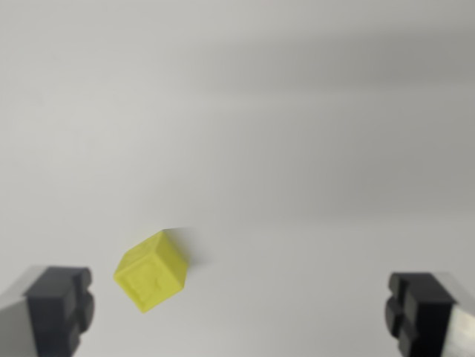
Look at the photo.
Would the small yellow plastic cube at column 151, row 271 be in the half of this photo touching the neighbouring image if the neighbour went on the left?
Yes
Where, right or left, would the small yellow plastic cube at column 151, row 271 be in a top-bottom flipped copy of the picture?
Left
